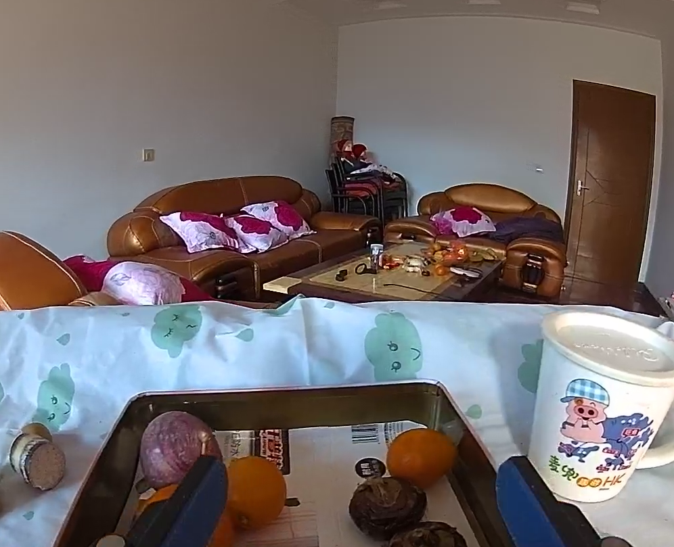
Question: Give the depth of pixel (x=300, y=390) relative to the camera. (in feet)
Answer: About 0.8 ft.

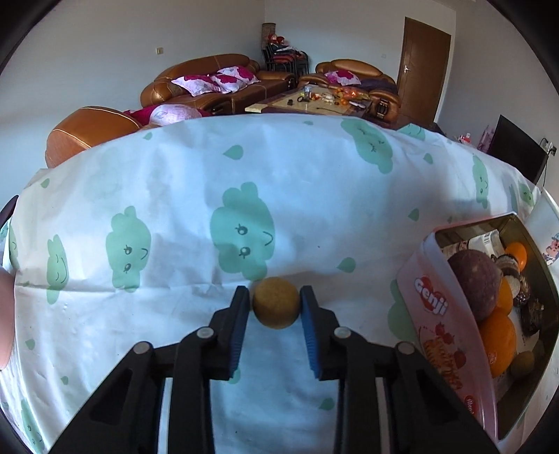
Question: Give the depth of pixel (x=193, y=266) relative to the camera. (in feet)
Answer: About 0.4 ft.

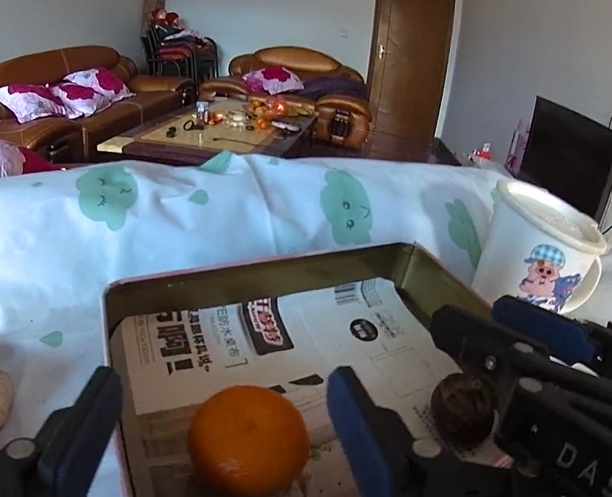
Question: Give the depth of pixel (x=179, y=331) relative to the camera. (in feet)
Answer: About 0.6 ft.

